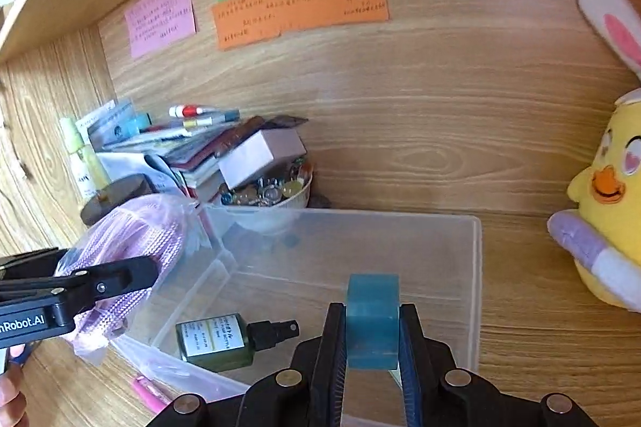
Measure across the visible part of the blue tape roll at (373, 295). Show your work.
Actual size ≈ 3.5 cm
Edge pixels: (372, 274), (372, 369)
Apparent size = 369 − 274 = 95 px
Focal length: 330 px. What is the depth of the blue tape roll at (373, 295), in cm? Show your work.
Depth = focal length × actual size / apparent size = 330 × 3.5 / 95 = 12.2 cm
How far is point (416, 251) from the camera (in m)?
0.265
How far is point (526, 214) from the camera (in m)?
0.349
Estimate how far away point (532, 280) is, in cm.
27.3
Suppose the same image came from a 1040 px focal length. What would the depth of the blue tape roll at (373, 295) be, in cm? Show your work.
Depth = focal length × actual size / apparent size = 1040 × 3.5 / 95 = 38.3 cm
